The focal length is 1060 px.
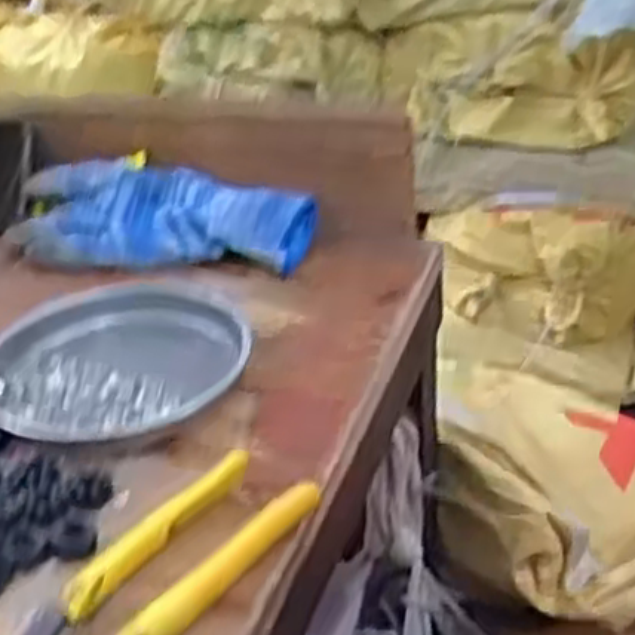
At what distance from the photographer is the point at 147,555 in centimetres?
40.0

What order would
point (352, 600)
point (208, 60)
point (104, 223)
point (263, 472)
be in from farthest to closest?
point (208, 60) > point (352, 600) > point (104, 223) > point (263, 472)

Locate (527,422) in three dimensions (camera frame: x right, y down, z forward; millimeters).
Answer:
(158, 79, 799)

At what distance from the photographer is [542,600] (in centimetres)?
65.9

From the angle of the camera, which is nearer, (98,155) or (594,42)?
(98,155)

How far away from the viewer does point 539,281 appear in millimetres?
1847

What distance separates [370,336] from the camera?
0.542 m

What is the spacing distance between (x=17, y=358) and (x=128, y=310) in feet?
0.209

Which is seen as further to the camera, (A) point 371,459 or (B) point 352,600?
(B) point 352,600

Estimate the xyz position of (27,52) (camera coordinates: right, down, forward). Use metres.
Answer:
(-0.513, -0.468, 1.875)

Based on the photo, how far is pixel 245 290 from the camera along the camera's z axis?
1.970 ft

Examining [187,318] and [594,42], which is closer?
[187,318]

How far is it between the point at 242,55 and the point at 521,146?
1.602 ft

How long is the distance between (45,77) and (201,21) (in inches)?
12.71

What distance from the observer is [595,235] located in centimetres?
180.4

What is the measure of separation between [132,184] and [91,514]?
288mm

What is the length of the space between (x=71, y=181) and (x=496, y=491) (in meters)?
0.328

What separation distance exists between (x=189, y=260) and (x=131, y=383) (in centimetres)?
13.0

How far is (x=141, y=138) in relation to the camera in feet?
2.220

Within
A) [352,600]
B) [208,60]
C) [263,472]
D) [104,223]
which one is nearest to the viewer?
[263,472]

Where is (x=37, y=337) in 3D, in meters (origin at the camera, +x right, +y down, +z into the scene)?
(-0.147, 0.011, 0.551)

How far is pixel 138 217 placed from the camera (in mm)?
660

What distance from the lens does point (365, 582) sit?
0.709 meters
